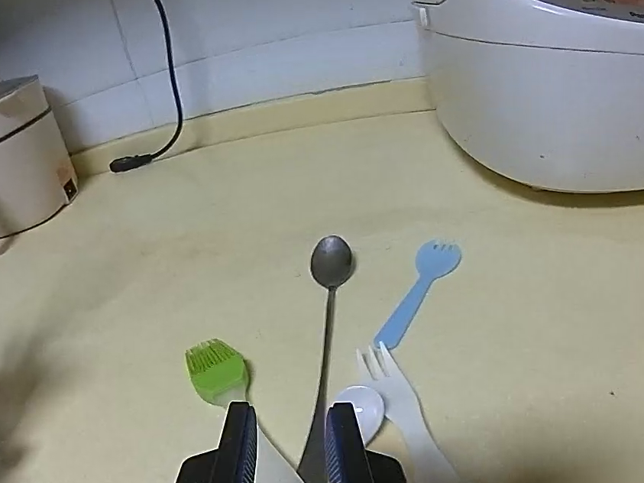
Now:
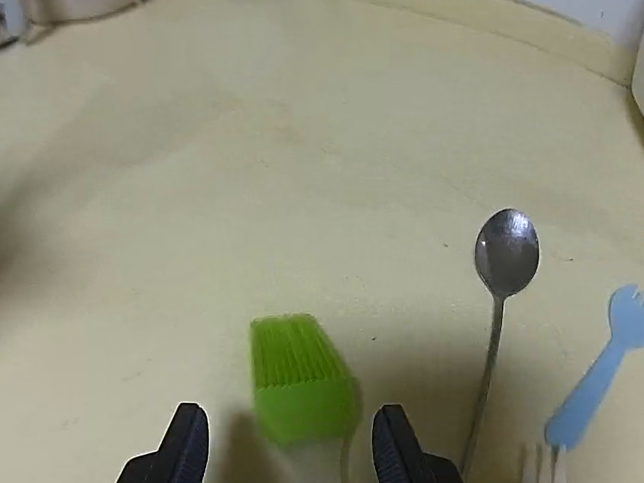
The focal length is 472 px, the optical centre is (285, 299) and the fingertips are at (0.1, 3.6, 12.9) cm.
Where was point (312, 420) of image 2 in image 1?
[225, 382]
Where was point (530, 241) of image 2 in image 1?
[340, 249]
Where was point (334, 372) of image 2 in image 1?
[233, 357]
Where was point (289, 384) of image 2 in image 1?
[207, 369]
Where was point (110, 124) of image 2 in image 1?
[77, 287]
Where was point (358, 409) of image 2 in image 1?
[250, 373]
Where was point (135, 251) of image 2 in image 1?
[115, 346]
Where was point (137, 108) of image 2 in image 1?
[91, 272]
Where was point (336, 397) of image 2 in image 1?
[236, 367]
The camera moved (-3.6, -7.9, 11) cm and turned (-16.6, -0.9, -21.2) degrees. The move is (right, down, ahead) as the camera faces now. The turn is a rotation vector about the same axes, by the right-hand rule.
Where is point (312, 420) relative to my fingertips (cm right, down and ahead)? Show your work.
Same point in image 1: (225, 382)
Lens distortion: small
Without the rotation = (225, 382) rotated by (16.6, 0.9, 21.2) degrees = (232, 221)
Disparity in y = 221 - 420 = -199 px
Pixels from centre = 221 - 299 = -78 px
Depth = (focal length * move down - pixels from centre * move ahead) / disparity = (472 * (-7.9) - (-78) * 11) / (-199) = (-3728.8 - (-858)) / (-199) = -2870.8 / (-199) = 14.4 cm
Right of the camera = (x - centre x) * depth / focal length = (312 - 285) * 14.4 / 472 = 0.8 cm
Down from the camera = (y - centre y) * depth / focal length = (420 - 299) * 14.4 / 472 = 3.7 cm
Offset = (right, down, depth) - fingertips = (0.8, 3.7, 14.4) - (0.1, 3.6, 12.9) = (0.7, 0.1, 1.5) cm
Would the fingertips close on that exact spot? maybe
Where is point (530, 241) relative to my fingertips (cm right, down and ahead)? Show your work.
Same point in image 1: (340, 249)
Lens distortion: too large to triangulate
Depth ≈ 18.3 cm
Right of the camera ≈ 10.6 cm
Down from the camera ≈ -2.5 cm
Offset = (right, down, depth) - fingertips = (10.6, -2.5, 18.3) - (0.1, 3.6, 12.9) = (10.5, -6.1, 5.4) cm
Would the fingertips close on that exact spot? no
